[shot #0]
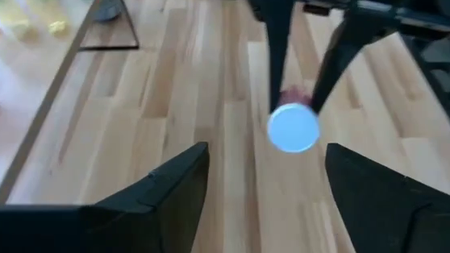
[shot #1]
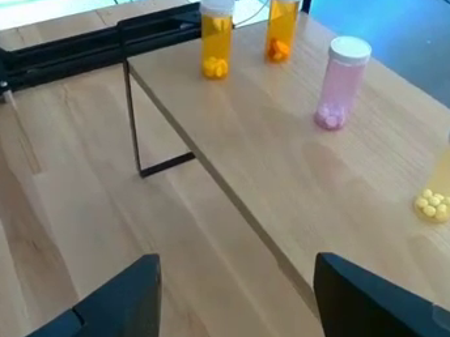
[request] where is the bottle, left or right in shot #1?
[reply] right
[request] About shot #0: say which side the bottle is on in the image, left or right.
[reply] left
